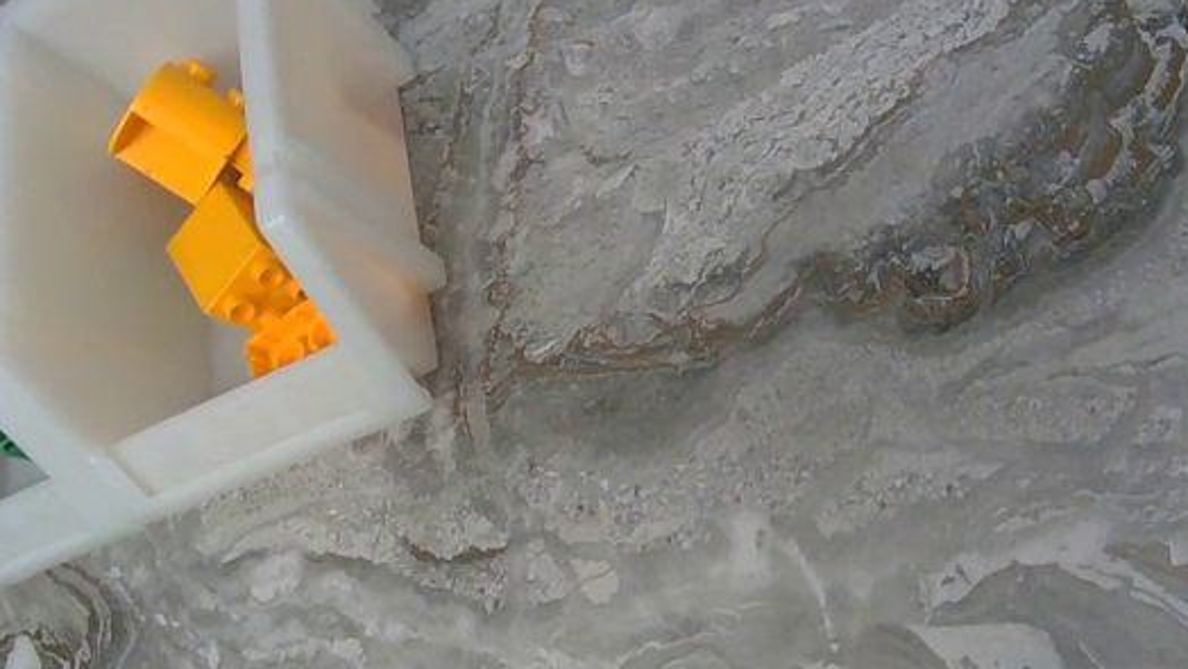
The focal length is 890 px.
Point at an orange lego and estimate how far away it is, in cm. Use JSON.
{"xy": [184, 132], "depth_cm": 30.0}
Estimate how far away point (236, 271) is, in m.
0.29
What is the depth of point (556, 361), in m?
0.28
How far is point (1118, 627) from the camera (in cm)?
20.1
